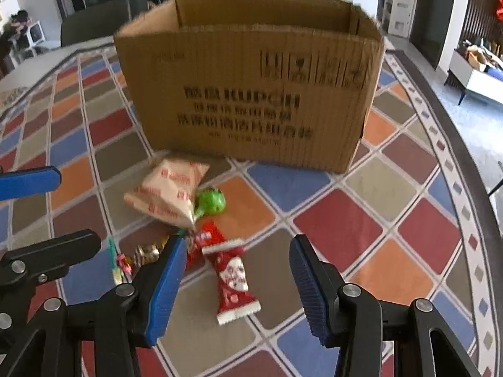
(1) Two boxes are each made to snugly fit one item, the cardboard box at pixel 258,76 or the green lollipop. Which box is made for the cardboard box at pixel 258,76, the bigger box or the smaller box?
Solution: the bigger box
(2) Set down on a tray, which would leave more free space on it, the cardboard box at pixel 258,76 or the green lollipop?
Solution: the green lollipop
